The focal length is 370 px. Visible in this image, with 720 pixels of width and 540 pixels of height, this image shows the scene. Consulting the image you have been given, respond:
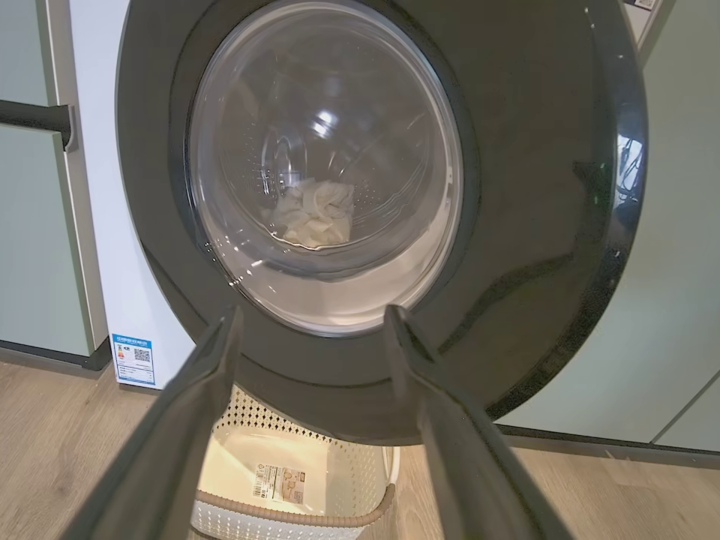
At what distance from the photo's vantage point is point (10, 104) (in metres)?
0.377

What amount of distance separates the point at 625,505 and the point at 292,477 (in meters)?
0.620

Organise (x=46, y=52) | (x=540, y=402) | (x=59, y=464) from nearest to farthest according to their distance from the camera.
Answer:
(x=46, y=52) → (x=59, y=464) → (x=540, y=402)

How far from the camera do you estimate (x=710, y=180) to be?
469 millimetres

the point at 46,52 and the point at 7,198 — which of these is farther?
the point at 7,198

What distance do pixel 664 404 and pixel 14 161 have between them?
108.4cm

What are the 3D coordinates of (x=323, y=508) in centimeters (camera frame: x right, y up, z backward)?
(-5.5, -36.1, -55.4)

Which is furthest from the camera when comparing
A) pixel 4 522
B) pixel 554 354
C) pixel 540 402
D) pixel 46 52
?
pixel 540 402

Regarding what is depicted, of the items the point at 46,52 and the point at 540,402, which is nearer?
the point at 46,52

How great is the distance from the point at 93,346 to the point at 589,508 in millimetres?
917

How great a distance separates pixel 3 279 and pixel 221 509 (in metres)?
0.489

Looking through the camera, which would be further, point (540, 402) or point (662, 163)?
point (540, 402)

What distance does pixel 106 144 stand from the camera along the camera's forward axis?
1.337ft

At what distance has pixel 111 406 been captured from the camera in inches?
24.29

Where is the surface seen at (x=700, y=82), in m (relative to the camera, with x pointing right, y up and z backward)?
(0.363, 0.200, -0.406)

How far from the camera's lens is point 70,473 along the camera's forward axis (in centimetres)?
50.5

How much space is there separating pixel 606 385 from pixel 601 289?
55.3cm

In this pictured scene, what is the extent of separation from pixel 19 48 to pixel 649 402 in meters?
1.057

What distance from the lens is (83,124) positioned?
39.4cm

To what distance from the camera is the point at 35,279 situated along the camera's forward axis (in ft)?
1.645

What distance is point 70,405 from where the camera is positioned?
1.965ft

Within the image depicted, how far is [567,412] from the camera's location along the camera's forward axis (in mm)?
683

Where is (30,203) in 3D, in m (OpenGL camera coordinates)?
(-0.449, 0.091, -0.439)
